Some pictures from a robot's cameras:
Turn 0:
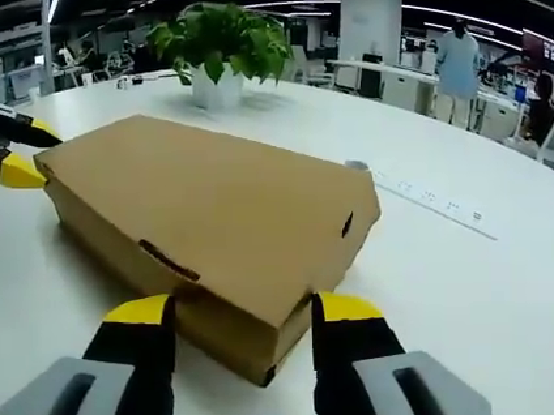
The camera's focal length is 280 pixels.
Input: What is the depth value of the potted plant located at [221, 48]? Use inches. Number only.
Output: 21.8
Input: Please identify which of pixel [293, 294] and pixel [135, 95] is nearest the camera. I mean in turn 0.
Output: pixel [293, 294]
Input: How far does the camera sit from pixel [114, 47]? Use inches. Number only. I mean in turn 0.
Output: 183.7
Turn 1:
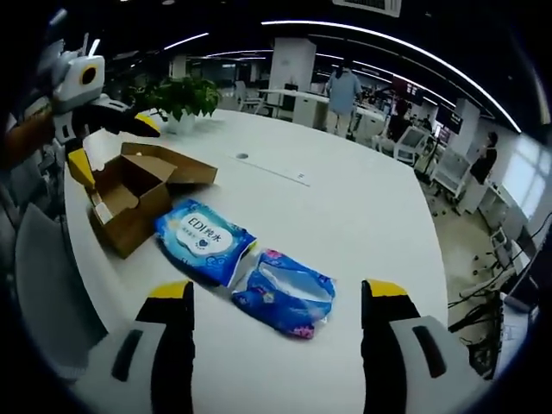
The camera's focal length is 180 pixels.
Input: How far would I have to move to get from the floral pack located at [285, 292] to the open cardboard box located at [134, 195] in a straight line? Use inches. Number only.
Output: 18.0
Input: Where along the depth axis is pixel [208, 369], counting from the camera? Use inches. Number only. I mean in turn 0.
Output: 6.2
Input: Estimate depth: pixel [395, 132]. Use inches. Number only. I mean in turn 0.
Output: 23.7
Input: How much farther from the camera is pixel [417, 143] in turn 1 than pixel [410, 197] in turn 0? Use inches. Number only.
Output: 57.1
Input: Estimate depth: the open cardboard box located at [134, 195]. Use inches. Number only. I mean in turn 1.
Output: 15.1
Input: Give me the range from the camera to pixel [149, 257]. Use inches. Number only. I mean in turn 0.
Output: 4.8
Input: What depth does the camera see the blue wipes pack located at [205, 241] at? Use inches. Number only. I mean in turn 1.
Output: 11.0
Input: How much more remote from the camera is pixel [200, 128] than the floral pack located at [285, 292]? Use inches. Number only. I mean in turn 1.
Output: 24.1
